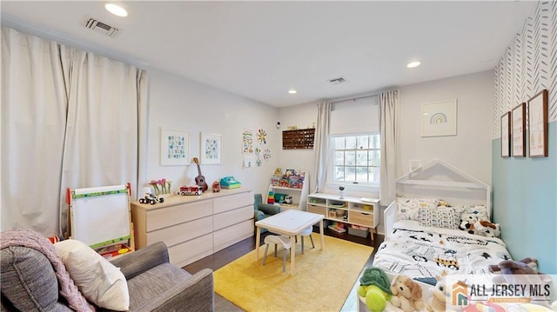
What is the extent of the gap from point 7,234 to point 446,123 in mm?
4302

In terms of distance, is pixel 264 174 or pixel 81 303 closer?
pixel 81 303

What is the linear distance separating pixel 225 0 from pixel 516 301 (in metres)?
2.75

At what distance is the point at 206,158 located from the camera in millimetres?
3422

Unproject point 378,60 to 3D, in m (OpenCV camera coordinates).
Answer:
(1.18, -1.13, 2.50)

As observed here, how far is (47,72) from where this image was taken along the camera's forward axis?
6.48ft

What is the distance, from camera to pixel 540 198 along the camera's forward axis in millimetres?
1444

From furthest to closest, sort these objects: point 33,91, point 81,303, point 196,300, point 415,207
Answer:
point 415,207 > point 33,91 > point 196,300 > point 81,303

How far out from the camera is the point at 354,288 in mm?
2154

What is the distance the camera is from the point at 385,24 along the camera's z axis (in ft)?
5.97

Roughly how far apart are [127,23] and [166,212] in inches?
75.1

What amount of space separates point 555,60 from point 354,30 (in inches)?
51.3

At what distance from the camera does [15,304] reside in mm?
760

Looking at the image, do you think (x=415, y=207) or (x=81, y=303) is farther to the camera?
(x=415, y=207)

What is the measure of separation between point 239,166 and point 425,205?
9.89ft

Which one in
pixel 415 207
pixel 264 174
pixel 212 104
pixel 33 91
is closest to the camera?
pixel 33 91

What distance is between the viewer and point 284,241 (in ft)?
8.23

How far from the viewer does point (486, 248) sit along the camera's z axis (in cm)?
205

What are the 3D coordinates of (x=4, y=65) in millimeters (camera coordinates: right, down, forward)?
(-2289, -757, 1766)

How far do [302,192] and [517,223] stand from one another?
285cm

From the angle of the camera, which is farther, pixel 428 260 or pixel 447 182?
pixel 447 182

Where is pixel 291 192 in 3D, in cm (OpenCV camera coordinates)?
(27, 79, 459)

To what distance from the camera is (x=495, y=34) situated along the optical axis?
1954 millimetres
